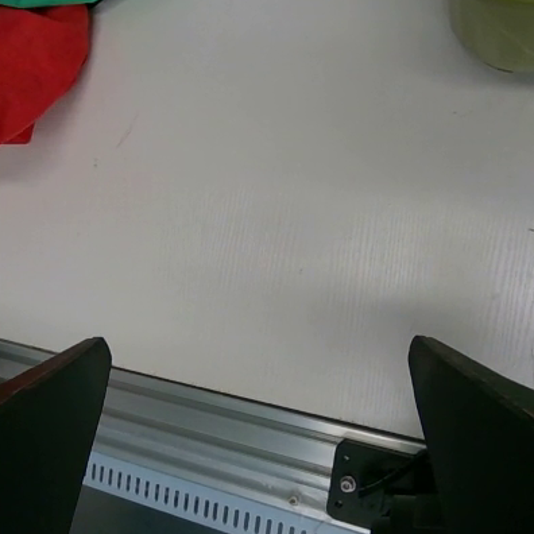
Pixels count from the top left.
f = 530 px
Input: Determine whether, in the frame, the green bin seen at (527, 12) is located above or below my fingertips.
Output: above
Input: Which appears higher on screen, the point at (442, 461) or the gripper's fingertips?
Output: the gripper's fingertips
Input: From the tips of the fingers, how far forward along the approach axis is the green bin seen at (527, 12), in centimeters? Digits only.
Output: 21.3
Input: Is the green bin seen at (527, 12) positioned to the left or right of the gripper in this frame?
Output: right
